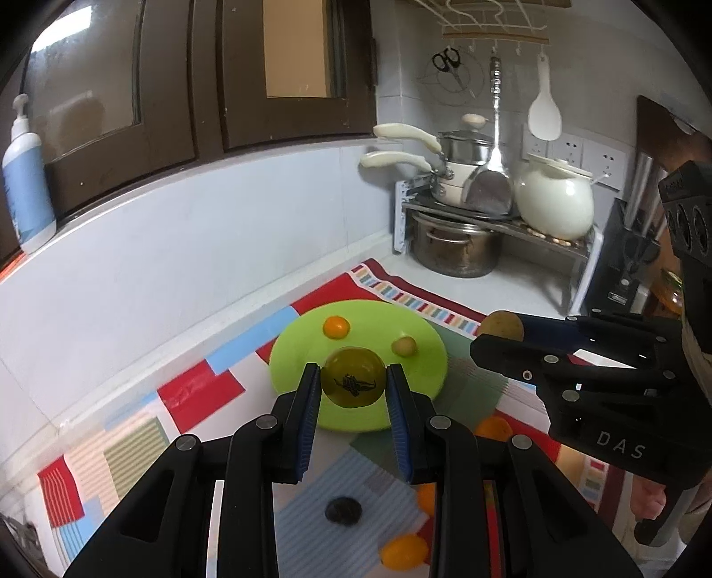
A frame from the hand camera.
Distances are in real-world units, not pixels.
Q: Between the spot at pixel (573,269) and the spot at pixel (432,88), how far is it?
A: approx. 508 millimeters
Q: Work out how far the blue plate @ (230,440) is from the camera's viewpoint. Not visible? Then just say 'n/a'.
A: n/a
Q: Give a pixel on a pot rack, and its distance along the optical axis in millimetres. Not visible? Then just say 'n/a'.
A: (490,222), 418 millimeters
Q: Locate a small orange fruit and estimate the distance from the camera (millimetres). Not visible? Then just say 'n/a'.
A: (335,327), 366 millimeters
Q: Tell me how far into the scene the round olive-green fruit @ (354,377) sits, measured from the camera. Not visible? Then just say 'n/a'.
A: approx. 109 millimeters
